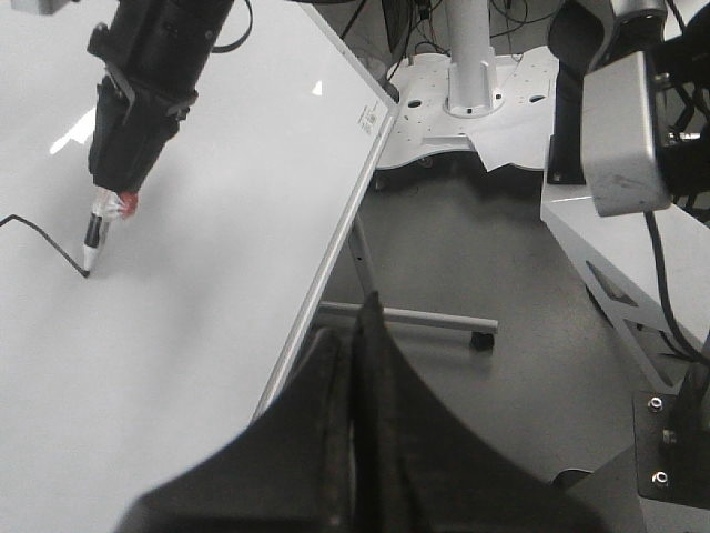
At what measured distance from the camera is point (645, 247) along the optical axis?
0.482 meters

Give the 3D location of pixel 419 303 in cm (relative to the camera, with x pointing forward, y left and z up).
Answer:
(143.0, -16.8, -16.2)

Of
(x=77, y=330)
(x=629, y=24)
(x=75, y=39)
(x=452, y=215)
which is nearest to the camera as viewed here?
(x=629, y=24)

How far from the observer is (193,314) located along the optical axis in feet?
1.626

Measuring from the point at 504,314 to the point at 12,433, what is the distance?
3.762 ft

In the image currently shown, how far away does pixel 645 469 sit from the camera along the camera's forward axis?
33.0 centimetres

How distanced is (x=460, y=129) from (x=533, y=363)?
0.734 m

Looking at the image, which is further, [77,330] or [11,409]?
[77,330]

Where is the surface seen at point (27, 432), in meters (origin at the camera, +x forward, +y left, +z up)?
(0.387, 0.232, -0.135)

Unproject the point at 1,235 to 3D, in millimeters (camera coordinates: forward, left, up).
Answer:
(418, 270, 5)

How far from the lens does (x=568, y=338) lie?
127.5 cm

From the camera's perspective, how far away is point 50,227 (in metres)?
0.442

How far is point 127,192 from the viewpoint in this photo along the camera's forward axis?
42.8 centimetres

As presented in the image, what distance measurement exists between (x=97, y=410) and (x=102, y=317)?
0.073 metres

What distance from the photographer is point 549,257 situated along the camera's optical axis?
145.3 centimetres

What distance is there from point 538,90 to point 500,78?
0.144m

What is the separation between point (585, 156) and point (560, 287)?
1.191 m

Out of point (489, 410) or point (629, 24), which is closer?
point (629, 24)

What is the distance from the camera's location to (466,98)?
162.4 centimetres

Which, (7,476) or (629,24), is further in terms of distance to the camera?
(629,24)

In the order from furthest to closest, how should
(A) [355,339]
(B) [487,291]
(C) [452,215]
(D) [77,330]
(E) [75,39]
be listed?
(C) [452,215]
(B) [487,291]
(E) [75,39]
(D) [77,330]
(A) [355,339]

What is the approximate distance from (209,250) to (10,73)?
218 millimetres

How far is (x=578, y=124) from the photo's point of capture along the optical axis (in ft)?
1.628
